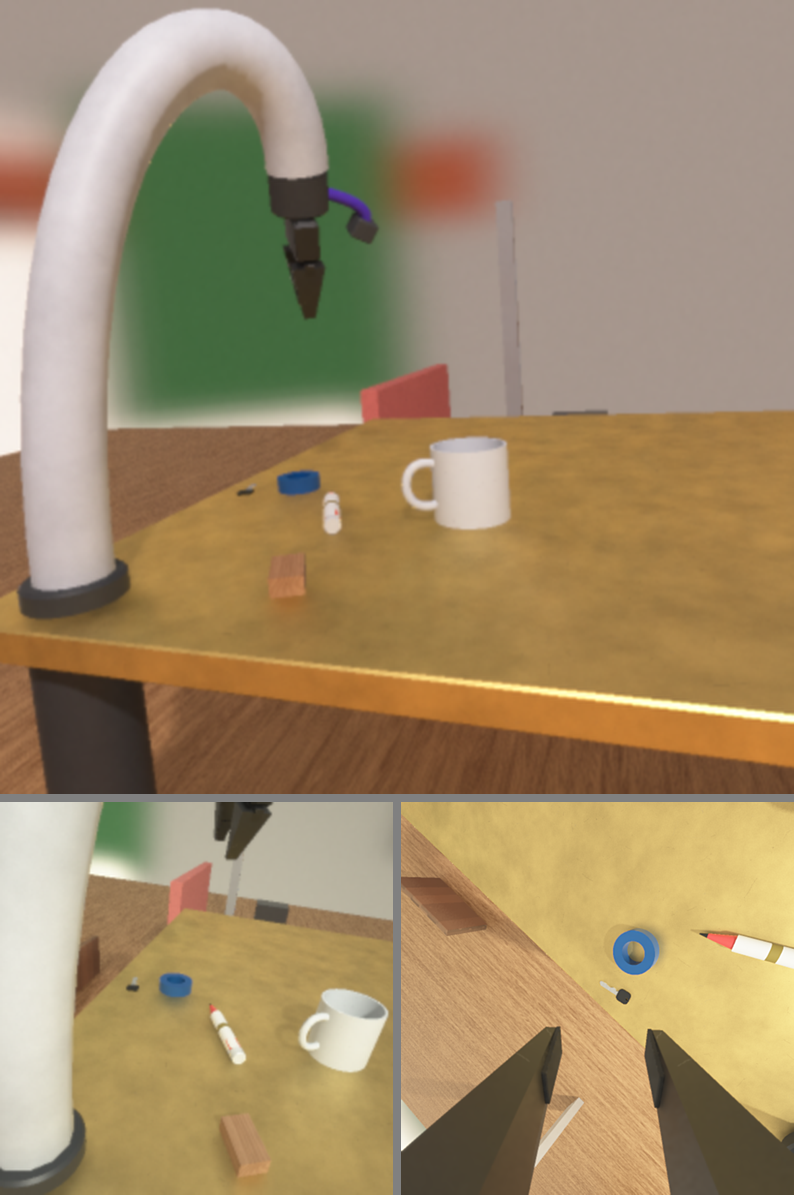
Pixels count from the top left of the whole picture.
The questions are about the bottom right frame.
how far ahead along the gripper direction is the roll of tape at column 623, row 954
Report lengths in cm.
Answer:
Roughly 24.4 cm ahead of the tips.
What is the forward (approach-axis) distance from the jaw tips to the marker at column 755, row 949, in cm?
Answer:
17.4 cm in the pointing direction.
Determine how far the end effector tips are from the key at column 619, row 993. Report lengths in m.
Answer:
Looks like 0.275 m.
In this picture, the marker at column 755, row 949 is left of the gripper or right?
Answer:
Right!
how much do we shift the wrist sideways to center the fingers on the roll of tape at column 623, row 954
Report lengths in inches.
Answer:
Should be 1.0 in right.
